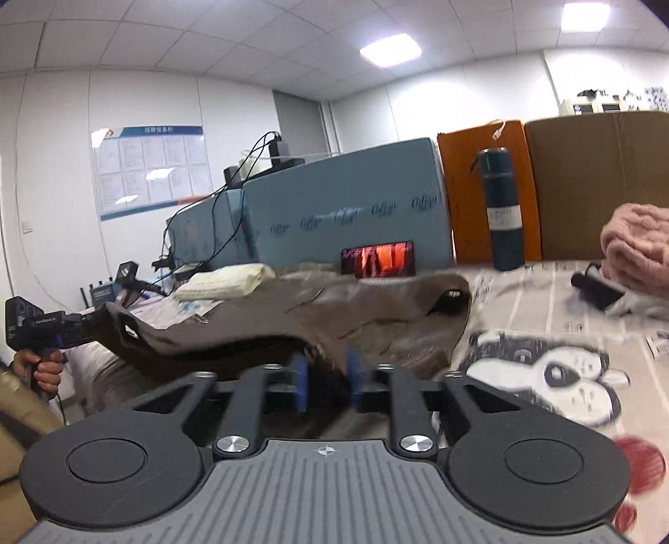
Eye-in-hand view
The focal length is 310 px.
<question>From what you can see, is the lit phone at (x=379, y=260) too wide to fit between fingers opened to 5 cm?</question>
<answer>yes</answer>
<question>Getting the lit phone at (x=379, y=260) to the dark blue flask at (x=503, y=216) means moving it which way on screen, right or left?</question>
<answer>right</answer>
